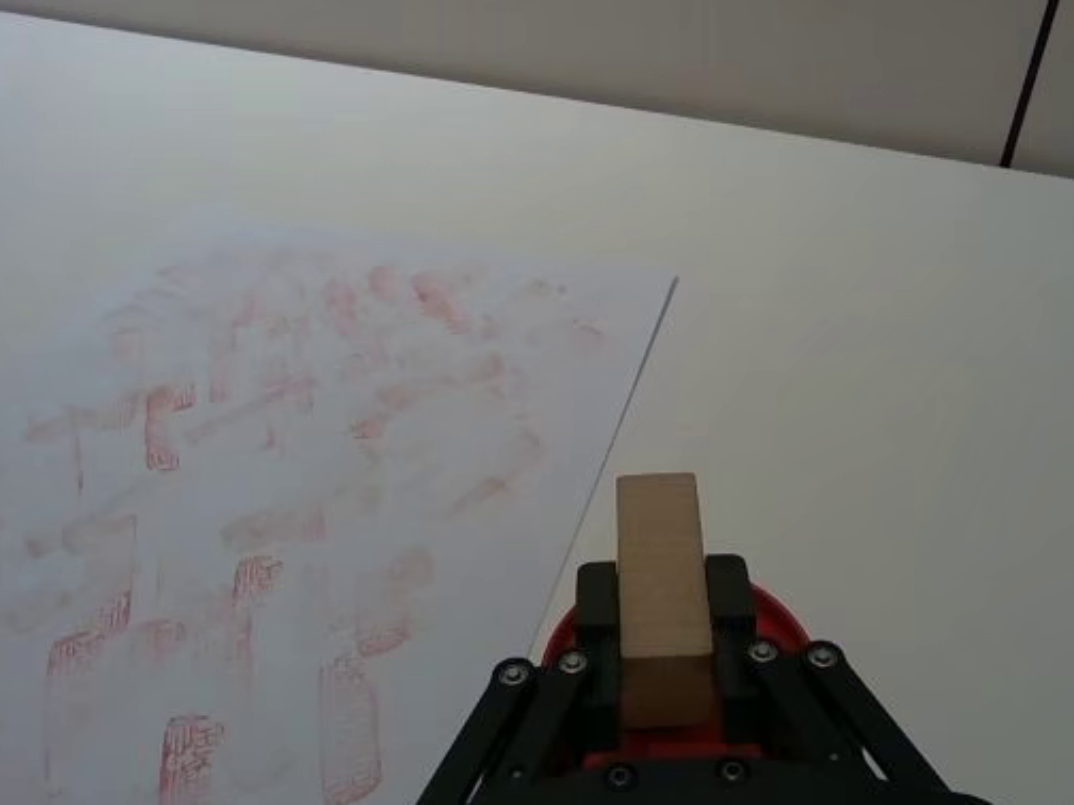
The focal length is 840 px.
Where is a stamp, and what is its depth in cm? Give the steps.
Position in the image: (663, 561)
Edge pixels: (663, 473), (670, 728)
Size in the image = √((670 − 663)² + (728 − 473)²) = 255 px
Actual size ≈ 4.9 cm
Depth = focal length × actual size ÷ size in the image = 840 × 4.9 ÷ 255 = 16.1 cm
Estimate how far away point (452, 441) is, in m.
0.26
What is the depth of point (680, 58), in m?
0.46
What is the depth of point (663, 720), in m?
0.16
